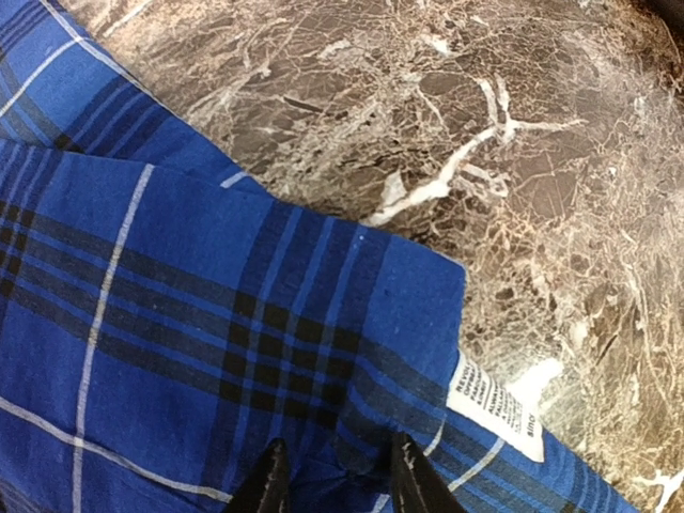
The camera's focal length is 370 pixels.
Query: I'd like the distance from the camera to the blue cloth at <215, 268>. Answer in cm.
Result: 10.3
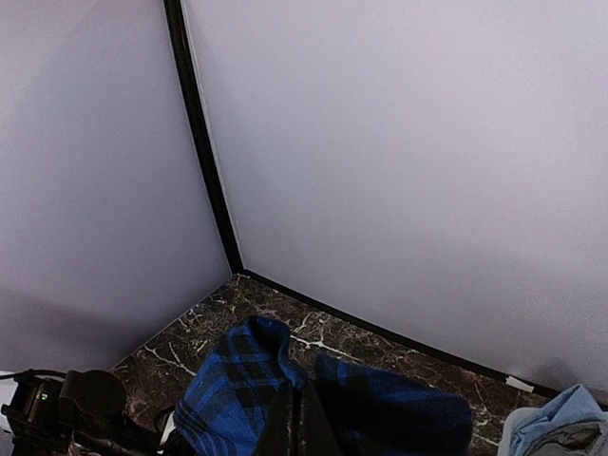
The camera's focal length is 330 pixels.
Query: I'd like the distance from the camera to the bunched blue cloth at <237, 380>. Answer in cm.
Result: 10.1
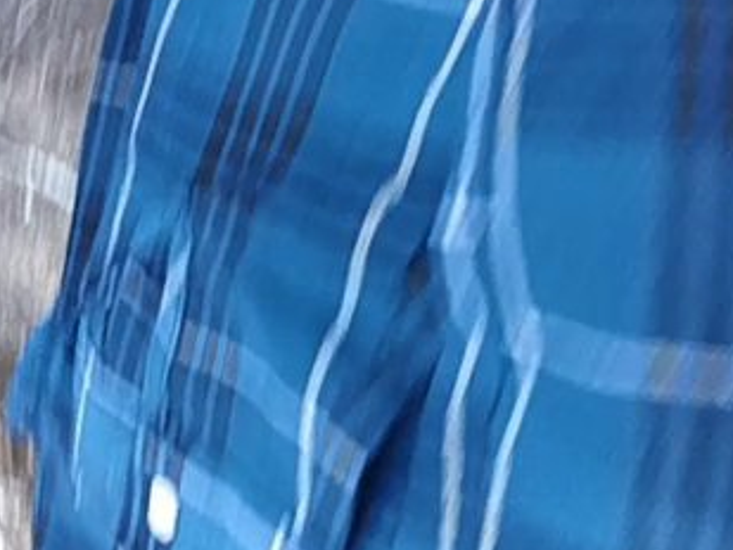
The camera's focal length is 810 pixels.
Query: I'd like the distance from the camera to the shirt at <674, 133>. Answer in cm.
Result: 15.8
